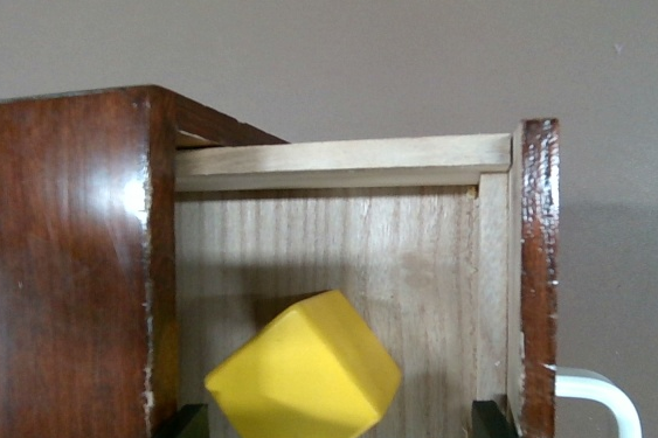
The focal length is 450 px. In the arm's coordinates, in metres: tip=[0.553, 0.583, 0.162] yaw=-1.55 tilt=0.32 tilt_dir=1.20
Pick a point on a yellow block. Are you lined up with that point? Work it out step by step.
Yellow block: pixel (314, 380)
Spot straight below the gripper: (341, 409)
Error right in the image ≈ -0.005 m
Error up in the image ≈ 0.014 m
Image right, in the arm's axes = (cos(yaw), sin(yaw)) = (cos(-1.55), sin(-1.55)) = (0.021, -1.000)
Image up, in the arm's axes = (-sin(yaw), cos(yaw)) = (1.000, 0.021)
Move = error right × image right + error up × image up = -0.005 × (0.021, -1.000) + 0.014 × (1.000, 0.021) = (0.014, 0.005) m
New position = tip + move = (0.553, 0.583) + (0.014, 0.005) = (0.567, 0.588) m
Distance to move = √(0.014² + 0.005²) = 0.015 m
Lined up (within 0.02 m)? 0.015 < 0.02, so yes
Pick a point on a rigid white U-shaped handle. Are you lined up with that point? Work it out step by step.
Rigid white U-shaped handle: pixel (574, 383)
Spot straight below the gripper: (341, 409)
Error right in the image ≈ 0.079 m
Error up in the image ≈ 0.010 m
Image right, in the arm's axes = (cos(yaw), sin(yaw)) = (cos(-1.55), sin(-1.55)) = (0.021, -1.000)
Image up, in the arm's axes = (-sin(yaw), cos(yaw)) = (1.000, 0.021)
Move = error right × image right + error up × image up = 0.079 × (0.021, -1.000) + 0.010 × (1.000, 0.021) = (0.012, -0.079) m
New position = tip + move = (0.553, 0.583) + (0.012, -0.079) = (0.565, 0.504) m
Distance to move = √(0.012² + (-0.079)²) = 0.080 m
Lined up (within 0.02 m)? 0.080 ≥ 0.02, so no
